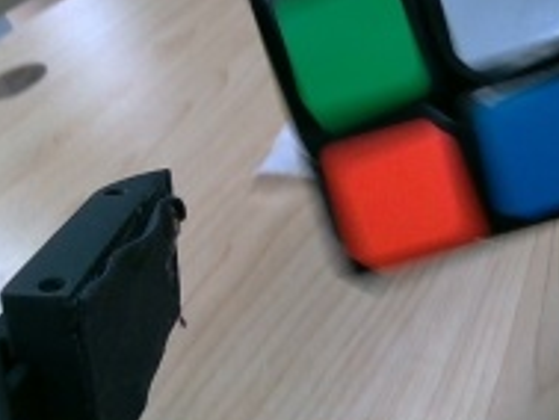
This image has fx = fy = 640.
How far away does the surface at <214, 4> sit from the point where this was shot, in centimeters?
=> ~46.0 cm.
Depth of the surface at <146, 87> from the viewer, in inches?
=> ~15.3 in.
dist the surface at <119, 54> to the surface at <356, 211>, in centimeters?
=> ~37.9 cm.
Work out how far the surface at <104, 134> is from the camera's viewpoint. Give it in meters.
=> ~0.358 m.
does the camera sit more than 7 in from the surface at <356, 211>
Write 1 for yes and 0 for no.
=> 0
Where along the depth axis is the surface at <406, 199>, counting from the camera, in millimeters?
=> ~90 mm.
